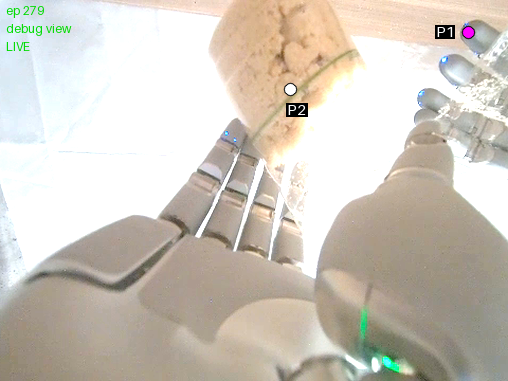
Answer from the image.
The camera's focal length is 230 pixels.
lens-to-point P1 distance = 6.6 inches
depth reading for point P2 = 3.8 inches
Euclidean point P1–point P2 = 6.9 inches
